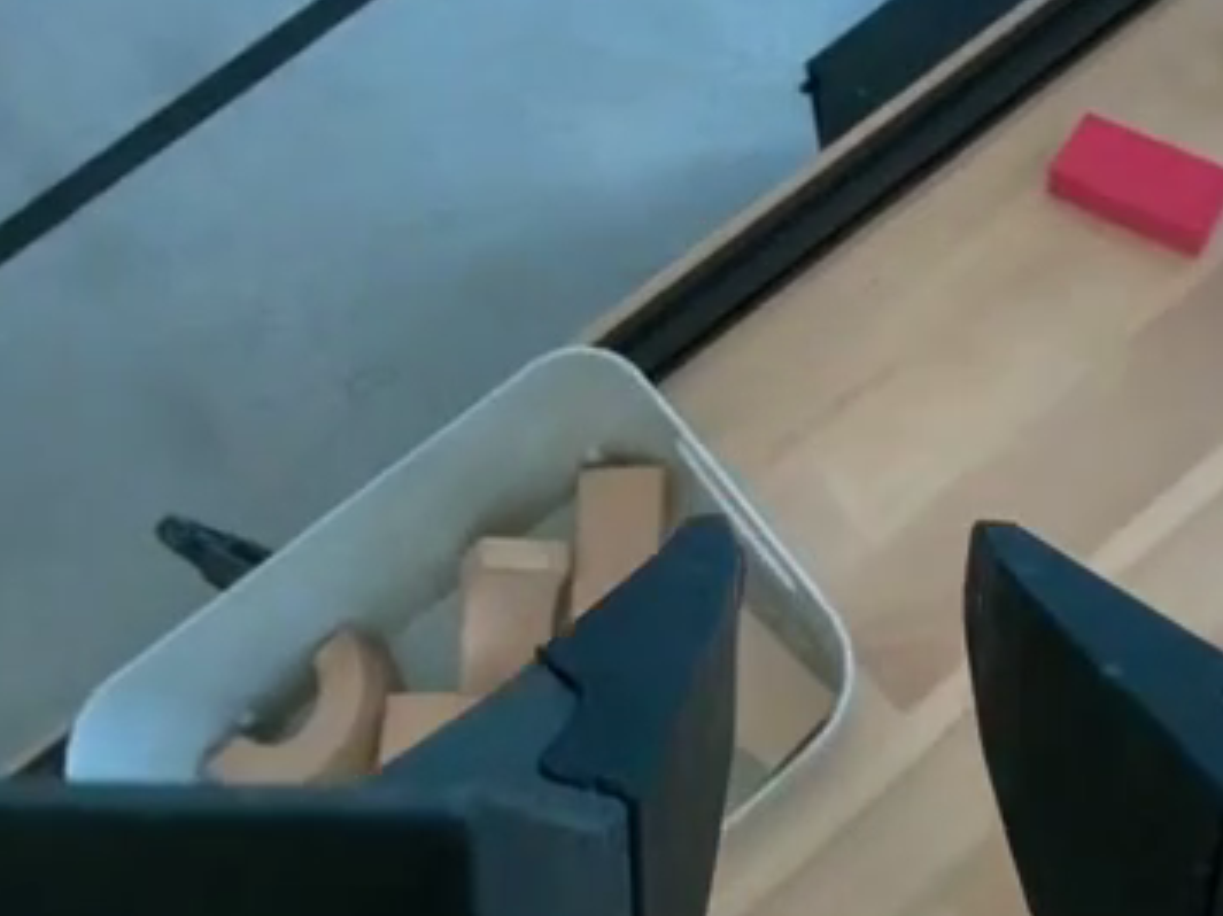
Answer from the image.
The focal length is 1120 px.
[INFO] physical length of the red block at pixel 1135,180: 0.060 m
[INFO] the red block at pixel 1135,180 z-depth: 0.403 m
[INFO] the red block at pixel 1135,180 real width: 0.034 m
